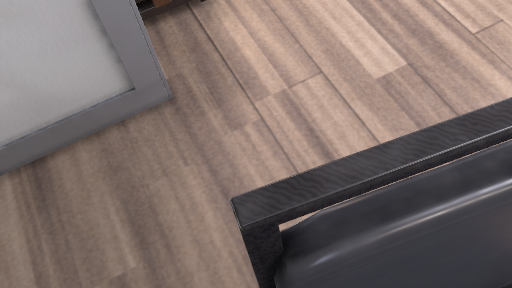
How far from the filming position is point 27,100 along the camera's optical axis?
1.440 metres

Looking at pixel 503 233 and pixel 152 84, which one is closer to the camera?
pixel 503 233

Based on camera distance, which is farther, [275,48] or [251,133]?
[275,48]

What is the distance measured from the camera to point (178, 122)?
1678mm

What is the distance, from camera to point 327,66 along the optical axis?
5.763 feet

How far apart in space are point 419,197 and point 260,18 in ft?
5.367

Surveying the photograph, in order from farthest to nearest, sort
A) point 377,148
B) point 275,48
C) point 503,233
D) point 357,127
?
1. point 275,48
2. point 357,127
3. point 503,233
4. point 377,148

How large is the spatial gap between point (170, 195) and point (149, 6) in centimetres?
87.2

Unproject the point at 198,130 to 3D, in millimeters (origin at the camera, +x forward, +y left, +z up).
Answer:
(1652, 213, 50)

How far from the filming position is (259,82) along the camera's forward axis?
68.66 inches

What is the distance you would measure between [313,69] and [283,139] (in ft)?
1.119

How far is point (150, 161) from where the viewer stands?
5.252 ft

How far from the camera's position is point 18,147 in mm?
1557

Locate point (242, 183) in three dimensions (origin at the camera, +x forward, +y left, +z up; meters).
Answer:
(1.525, 0.046, -0.135)

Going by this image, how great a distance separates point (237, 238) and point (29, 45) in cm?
84.9

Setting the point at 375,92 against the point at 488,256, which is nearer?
the point at 488,256

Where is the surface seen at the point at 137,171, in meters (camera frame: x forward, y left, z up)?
(1.584, 0.421, -0.098)

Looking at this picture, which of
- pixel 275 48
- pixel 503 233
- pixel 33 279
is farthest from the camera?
pixel 275 48

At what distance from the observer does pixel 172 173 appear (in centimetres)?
156.8

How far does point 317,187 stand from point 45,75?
128.4cm

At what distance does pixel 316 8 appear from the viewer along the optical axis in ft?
6.319

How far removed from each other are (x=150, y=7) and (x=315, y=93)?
0.811 m

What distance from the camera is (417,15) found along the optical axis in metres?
1.856
